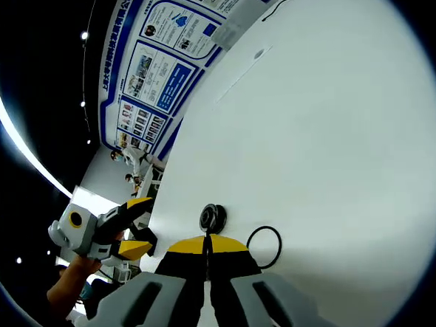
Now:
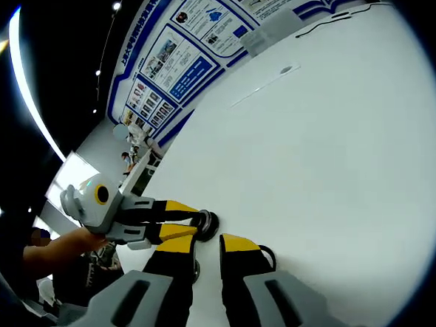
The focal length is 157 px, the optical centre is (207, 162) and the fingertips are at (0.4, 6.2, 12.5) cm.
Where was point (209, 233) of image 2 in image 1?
[217, 227]
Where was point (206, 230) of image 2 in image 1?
[214, 224]
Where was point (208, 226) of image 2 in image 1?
[215, 220]
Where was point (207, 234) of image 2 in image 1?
[215, 228]
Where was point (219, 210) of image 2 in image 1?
[226, 202]
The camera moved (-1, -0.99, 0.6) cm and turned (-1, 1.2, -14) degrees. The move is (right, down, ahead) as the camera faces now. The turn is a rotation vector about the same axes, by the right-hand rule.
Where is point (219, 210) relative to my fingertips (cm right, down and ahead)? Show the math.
Same point in image 1: (226, 202)
Lens distortion: small
With the camera's turn undone = (226, 202) rotated by (1, -1.2, 14) degrees = (213, 202)
Disparity in y = 202 - 210 = -8 px, too small to triangulate
Estimated depth ≈ 21.3 cm
Right of the camera ≈ 1.7 cm
Down from the camera ≈ 6.7 cm
Offset = (right, down, depth) - fingertips = (1.7, 6.7, 21.3) - (0.4, 6.2, 12.5) = (1.3, 0.5, 8.8) cm
Would the fingertips close on that exact spot? no
